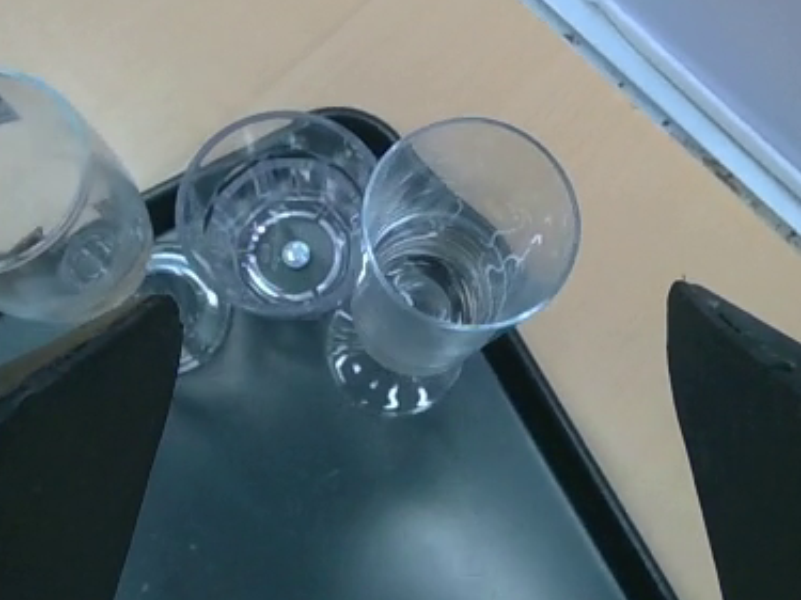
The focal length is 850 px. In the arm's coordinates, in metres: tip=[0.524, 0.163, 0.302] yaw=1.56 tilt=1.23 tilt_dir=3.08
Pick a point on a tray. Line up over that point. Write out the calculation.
Tray: pixel (330, 554)
Where the gripper would land: (355, 431)
Offset right in the image: about -0.009 m
Offset up in the image: about -0.054 m
Image right, in the arm's axes = (cos(yaw), sin(yaw)) = (cos(1.56), sin(1.56)) = (0.011, 1.000)
Image up, in the arm's axes = (-sin(yaw), cos(yaw)) = (-1.000, 0.011)
Move = offset right * image right + offset up * image up = -0.009 * (0.011, 1.000) + (-0.054) * (-1.000, 0.011) = (0.054, -0.010) m
Target = tip + move = (0.524, 0.163) + (0.054, -0.010) = (0.578, 0.153) m
Length of the move = sqrt(0.054^2 + (-0.010)^2) = 0.055 m
Already lined up (within 0.02 m)? 0.055 >= 0.02, so no
